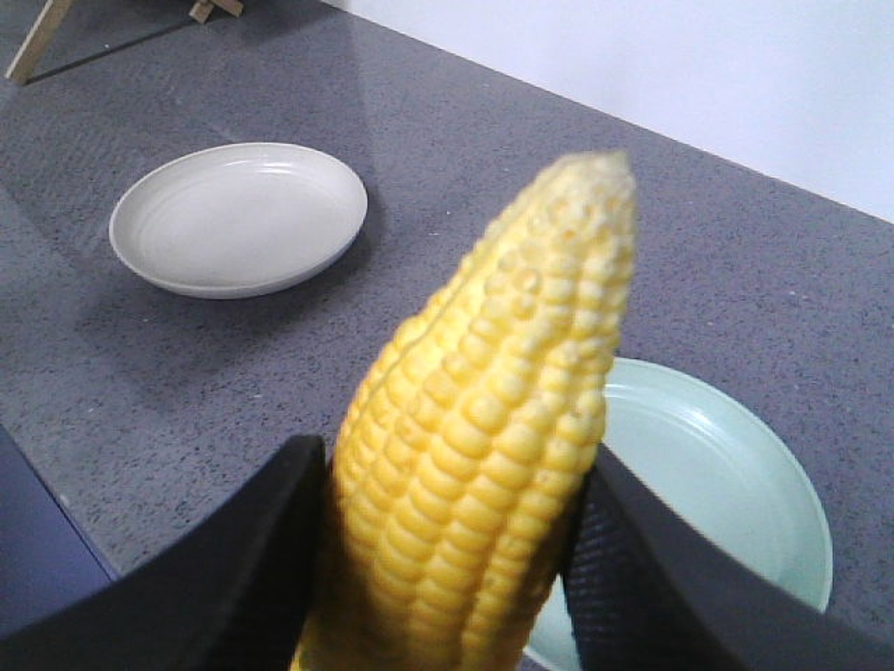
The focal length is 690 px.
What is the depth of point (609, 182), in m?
0.093
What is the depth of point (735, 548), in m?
0.367
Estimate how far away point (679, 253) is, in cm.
55.0
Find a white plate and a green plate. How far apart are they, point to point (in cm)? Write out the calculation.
White plate: pixel (236, 217), depth: about 59.6 cm
Green plate: pixel (699, 475), depth: about 39.3 cm
Offset across the image: about 36.8 cm
Depth offset = 59.6 - 39.3 = 20.3 cm
Distance = sqrt(offset across the image^2 + depth offset^2) = sqrt(36.8^2 + 20.3^2) = 42.0 cm
